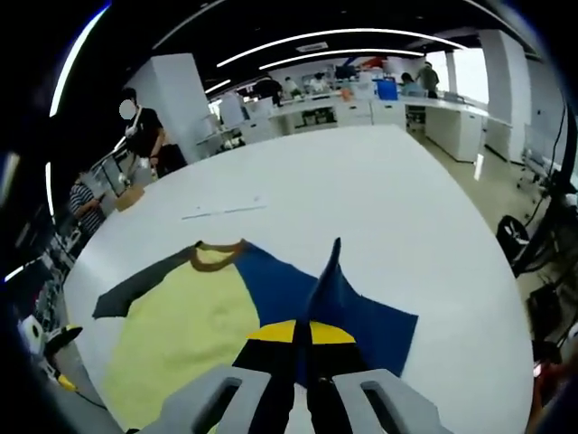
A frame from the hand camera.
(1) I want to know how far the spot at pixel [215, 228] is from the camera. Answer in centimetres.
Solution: 40.6 cm
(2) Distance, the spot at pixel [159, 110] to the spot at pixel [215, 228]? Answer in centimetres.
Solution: 282.4 cm
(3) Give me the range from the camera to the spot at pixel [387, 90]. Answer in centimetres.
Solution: 159.0 cm
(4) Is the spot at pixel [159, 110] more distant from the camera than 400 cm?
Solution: no
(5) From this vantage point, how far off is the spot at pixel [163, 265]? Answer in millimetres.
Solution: 353 mm
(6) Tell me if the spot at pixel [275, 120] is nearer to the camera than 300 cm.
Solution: yes
